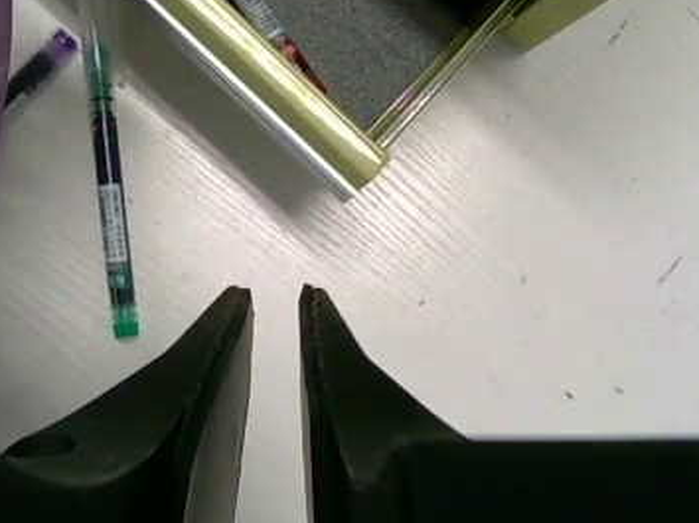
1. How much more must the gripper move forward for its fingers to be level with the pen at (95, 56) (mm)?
157 millimetres
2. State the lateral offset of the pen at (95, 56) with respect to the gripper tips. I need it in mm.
Left 77 millimetres
